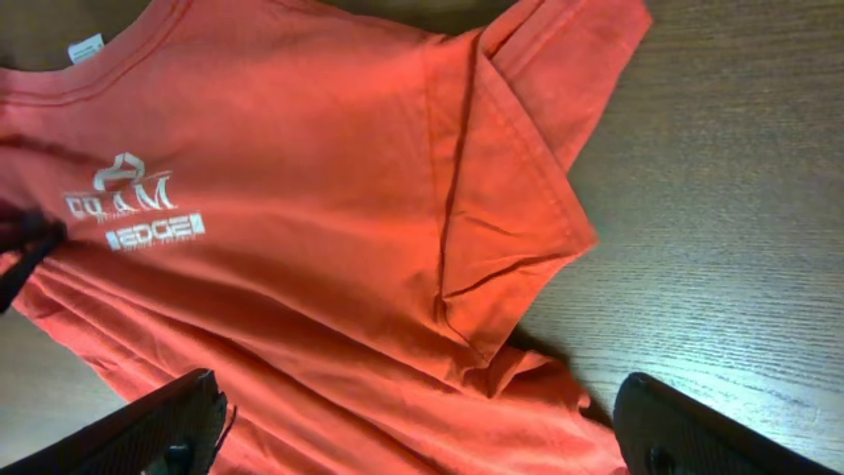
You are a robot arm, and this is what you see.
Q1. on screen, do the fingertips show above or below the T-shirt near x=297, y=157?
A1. The fingertips appear below the T-shirt near x=297, y=157 in the picture.

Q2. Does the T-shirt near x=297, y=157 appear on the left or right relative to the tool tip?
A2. left

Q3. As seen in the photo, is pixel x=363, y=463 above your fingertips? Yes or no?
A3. No.

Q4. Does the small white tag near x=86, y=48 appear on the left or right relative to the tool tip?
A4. Pretty sure it's left.

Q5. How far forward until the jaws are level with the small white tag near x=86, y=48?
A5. It's 25.0 cm.

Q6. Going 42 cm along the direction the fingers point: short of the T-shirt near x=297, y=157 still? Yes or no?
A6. no

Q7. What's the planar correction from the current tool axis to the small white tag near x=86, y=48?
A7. Move the gripper 23.4 cm to the left and 6.8 cm up.

